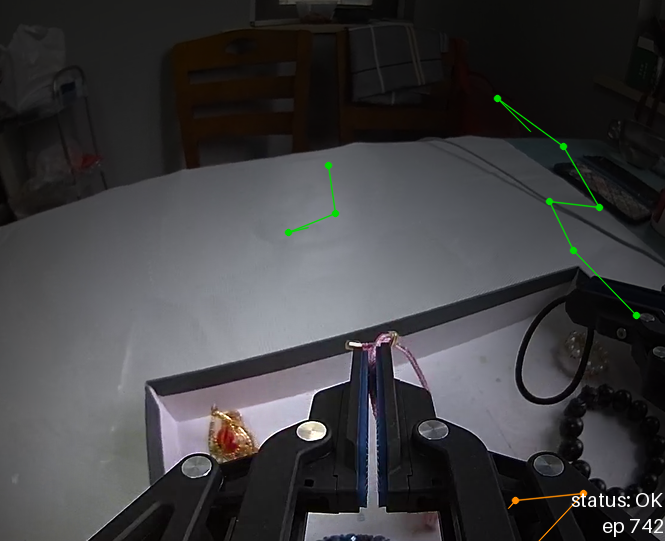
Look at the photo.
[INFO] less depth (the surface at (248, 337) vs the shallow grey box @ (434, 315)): shallow grey box @ (434, 315)
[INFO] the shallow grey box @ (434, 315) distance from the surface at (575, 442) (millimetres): 112
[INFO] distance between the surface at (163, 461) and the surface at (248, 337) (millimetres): 109
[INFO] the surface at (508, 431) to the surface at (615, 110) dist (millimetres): 997
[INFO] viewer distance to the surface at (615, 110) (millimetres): 713
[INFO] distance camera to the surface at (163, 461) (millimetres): 145
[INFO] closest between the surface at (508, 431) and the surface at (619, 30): surface at (508, 431)
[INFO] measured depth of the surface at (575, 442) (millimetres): 153
